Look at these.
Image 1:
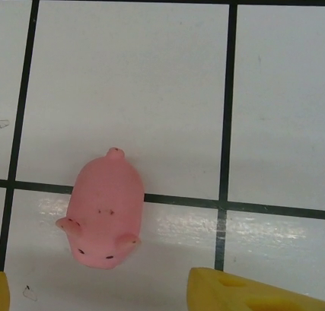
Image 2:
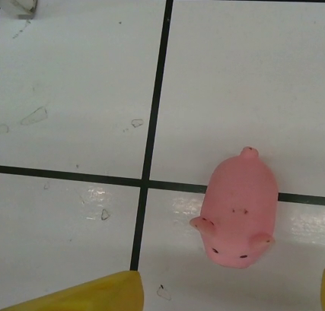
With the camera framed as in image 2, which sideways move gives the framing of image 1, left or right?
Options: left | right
right
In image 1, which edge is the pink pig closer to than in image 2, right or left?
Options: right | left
left
